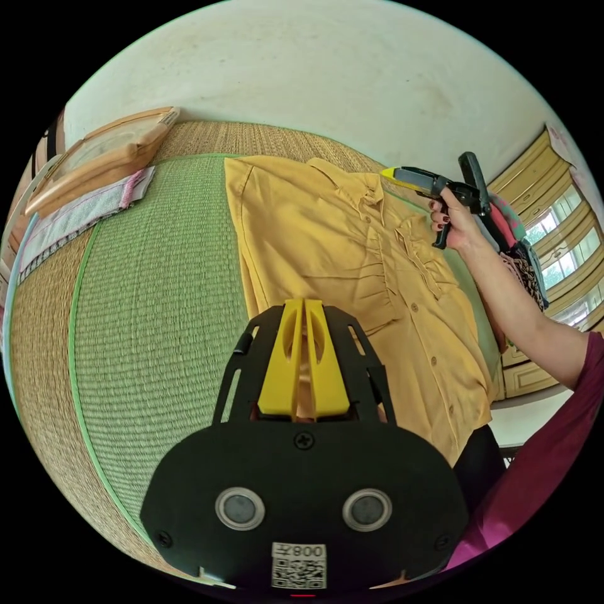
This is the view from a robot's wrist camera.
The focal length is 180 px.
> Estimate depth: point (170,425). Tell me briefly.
The depth of point (170,425) is 121 mm.
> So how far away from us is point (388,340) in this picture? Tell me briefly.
From the viewpoint of this photo, point (388,340) is 245 mm away.
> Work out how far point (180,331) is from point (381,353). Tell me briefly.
The direct distance between point (180,331) and point (381,353) works out to 253 mm.
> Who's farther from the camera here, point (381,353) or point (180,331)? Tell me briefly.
Between point (381,353) and point (180,331), the object deeper in the scene is point (381,353).
